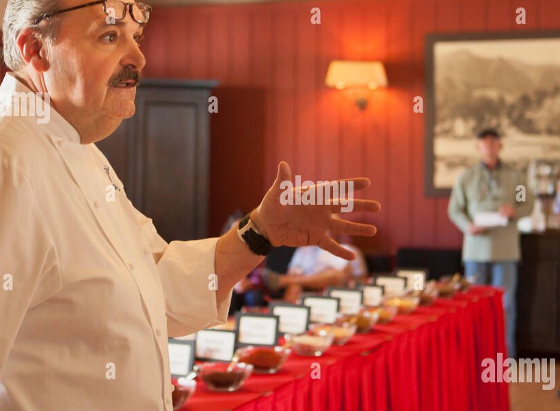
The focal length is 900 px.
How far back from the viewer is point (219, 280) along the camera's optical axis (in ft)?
5.53

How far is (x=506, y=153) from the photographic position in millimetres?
7259

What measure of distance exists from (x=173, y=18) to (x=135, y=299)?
748 centimetres

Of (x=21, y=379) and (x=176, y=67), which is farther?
(x=176, y=67)

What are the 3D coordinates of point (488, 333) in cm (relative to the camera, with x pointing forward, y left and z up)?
(480, -113, -69)

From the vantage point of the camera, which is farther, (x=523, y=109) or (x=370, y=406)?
(x=523, y=109)

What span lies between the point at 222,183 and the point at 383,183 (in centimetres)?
157

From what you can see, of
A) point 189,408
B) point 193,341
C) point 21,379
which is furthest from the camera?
point 193,341

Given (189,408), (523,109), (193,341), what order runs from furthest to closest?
(523,109) → (193,341) → (189,408)

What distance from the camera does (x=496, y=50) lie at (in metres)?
7.28

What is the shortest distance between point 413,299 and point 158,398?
302cm

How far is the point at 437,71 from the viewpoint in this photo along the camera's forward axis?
749cm

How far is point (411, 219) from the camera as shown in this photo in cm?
765

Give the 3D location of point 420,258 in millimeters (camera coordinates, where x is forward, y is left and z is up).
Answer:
(7291, -1153, -434)

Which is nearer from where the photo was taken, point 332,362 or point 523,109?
point 332,362

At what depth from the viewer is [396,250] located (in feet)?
25.4

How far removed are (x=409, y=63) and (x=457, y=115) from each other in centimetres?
63

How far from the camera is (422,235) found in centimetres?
763

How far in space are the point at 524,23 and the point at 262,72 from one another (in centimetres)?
237

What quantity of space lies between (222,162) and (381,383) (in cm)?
526

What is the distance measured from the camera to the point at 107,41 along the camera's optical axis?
1.38 meters

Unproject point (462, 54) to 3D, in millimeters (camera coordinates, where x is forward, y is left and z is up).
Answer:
(7416, -1516, 1252)

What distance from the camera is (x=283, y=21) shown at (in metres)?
8.12
